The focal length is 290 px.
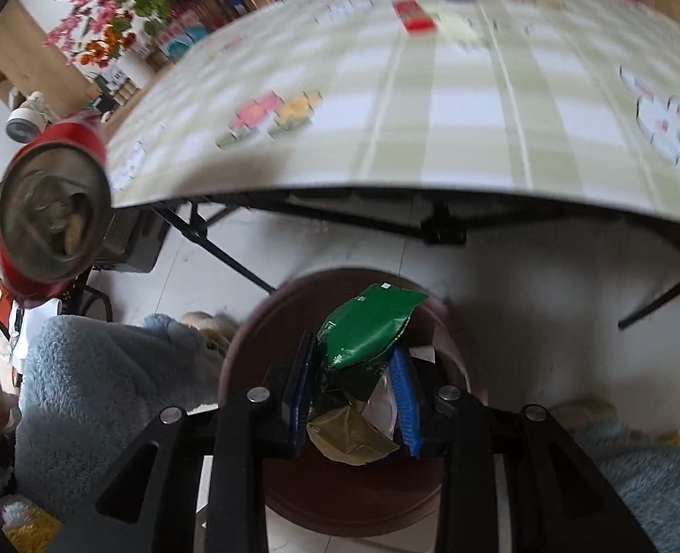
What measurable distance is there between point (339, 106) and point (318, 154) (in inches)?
1.52

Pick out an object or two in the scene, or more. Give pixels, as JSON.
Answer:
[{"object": "can", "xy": [53, 207]}]

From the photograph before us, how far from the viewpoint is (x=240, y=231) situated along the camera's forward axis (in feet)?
2.81

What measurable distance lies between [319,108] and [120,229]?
104.3cm

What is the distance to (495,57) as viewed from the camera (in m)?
0.12

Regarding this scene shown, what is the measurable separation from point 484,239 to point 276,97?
54.9 cm

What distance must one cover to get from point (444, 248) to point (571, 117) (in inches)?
21.06

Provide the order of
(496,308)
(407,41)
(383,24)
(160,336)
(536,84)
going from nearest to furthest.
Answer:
(536,84) < (407,41) < (383,24) < (160,336) < (496,308)

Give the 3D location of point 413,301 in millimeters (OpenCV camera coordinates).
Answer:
(28, 10, 111)

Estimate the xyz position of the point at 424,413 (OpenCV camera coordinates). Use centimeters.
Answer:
(2.3, 3.8, 7.2)

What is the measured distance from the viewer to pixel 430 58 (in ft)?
0.44

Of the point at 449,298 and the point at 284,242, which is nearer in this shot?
the point at 449,298

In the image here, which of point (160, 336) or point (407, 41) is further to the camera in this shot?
point (160, 336)

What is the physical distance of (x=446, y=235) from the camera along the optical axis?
28.7cm

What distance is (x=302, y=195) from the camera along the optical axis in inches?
5.09

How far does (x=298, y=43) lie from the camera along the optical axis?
0.693 ft

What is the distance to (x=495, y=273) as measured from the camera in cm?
54.7

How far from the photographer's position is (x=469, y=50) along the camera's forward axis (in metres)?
0.13
